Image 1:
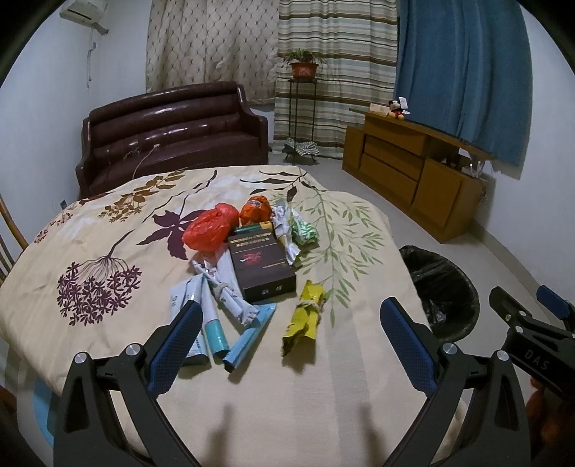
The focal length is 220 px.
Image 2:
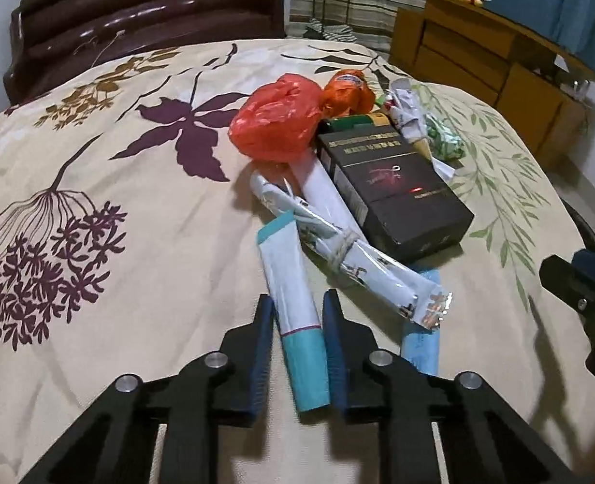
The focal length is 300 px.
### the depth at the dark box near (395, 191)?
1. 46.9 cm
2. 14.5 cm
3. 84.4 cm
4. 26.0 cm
2

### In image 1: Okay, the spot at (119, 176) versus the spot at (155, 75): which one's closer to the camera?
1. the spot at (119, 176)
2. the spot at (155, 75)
1

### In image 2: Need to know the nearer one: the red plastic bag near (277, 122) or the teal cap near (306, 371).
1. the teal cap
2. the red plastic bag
1

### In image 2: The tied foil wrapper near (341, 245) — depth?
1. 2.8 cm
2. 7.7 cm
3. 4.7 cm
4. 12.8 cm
4

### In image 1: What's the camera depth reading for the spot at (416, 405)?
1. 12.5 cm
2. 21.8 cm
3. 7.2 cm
1

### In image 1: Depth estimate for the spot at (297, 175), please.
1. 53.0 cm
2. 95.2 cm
1

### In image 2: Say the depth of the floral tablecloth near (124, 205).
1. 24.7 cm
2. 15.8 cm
2

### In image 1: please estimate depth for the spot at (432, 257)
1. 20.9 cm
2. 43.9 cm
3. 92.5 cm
2

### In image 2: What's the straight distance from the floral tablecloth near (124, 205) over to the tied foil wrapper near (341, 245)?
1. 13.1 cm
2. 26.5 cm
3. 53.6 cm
1

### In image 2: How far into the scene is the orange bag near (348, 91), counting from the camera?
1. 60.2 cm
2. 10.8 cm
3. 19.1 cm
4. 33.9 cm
3

